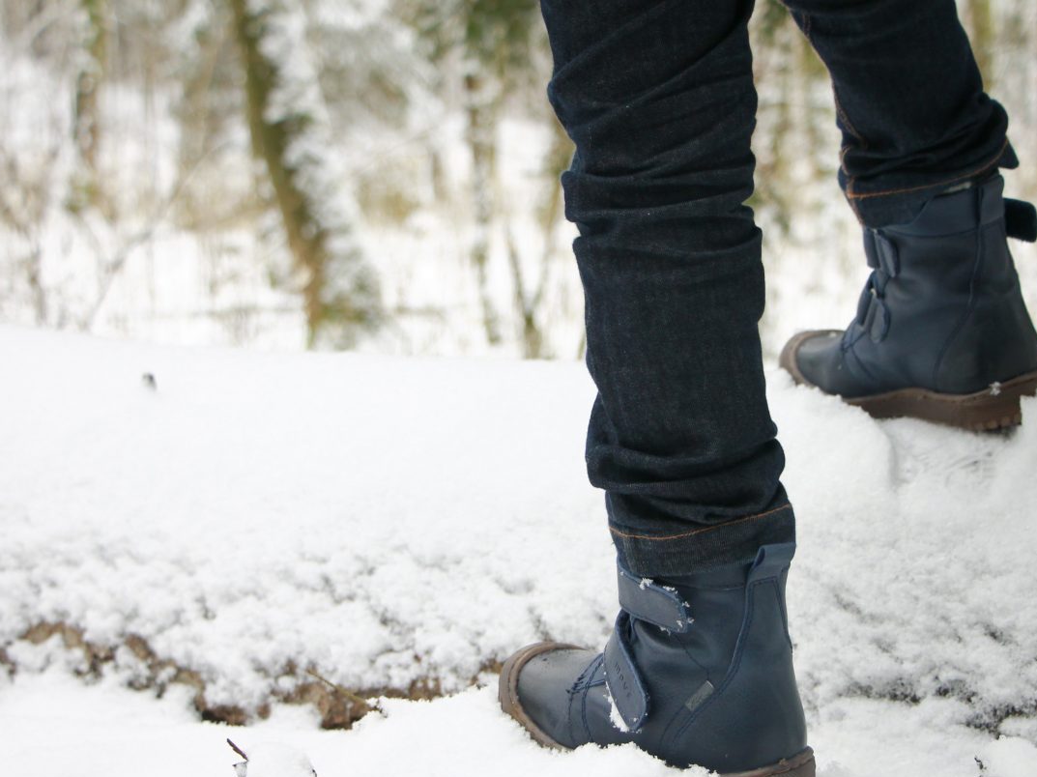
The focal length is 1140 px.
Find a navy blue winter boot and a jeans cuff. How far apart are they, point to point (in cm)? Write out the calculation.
Navy blue winter boot: pixel (681, 679), depth ≈ 80.8 cm
Jeans cuff: pixel (704, 543), depth ≈ 75.6 cm
Gap in the image plane ≈ 9.9 cm
Depth gap = 80.8 − 75.6 = 5.2 cm
Straight-line distance = √(gap in the image plane² + depth gap²) = √(9.9² + 5.2²) = 11.2 cm
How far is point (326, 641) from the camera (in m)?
1.08
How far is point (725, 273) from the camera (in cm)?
73.2
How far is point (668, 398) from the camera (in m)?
0.73
